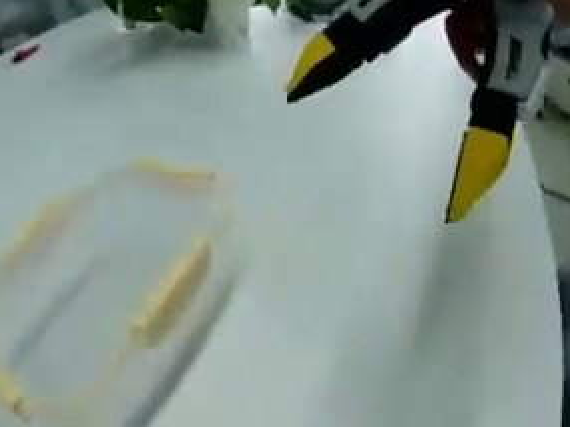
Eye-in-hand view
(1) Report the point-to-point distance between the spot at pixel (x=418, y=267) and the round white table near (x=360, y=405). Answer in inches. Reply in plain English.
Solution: Looks like 5.0 inches.
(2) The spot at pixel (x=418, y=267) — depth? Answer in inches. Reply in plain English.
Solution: 12.5 inches from the camera.
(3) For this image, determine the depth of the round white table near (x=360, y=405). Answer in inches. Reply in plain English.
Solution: Close to 9.0 inches.
